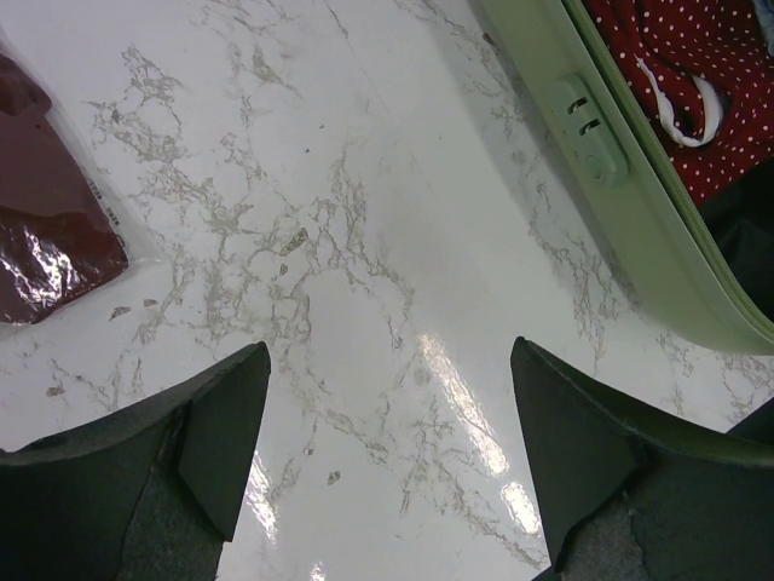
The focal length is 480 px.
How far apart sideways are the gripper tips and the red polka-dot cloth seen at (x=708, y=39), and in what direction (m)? right by 0.222 m
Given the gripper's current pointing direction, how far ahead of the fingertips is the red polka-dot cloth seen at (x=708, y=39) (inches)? 10.4 in
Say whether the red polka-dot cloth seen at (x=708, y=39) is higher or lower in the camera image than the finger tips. higher
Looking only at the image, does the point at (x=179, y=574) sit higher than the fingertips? no
